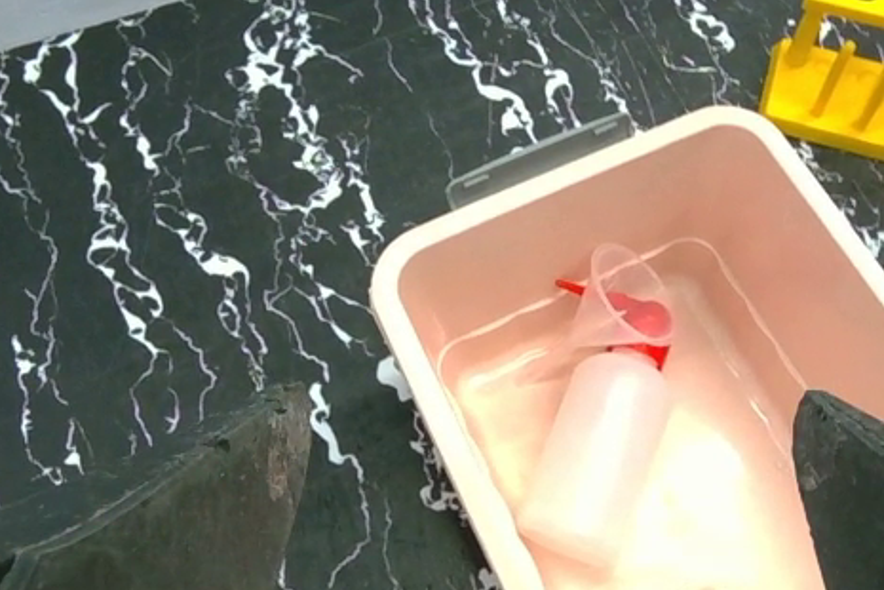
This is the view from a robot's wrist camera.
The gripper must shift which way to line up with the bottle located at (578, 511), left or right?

right

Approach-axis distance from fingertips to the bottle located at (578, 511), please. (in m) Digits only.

0.10

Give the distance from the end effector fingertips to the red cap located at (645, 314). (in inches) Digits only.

13

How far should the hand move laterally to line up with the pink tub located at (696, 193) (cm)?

8 to the right

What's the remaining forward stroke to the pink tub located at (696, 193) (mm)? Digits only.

253

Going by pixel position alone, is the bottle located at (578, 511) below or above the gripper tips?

below

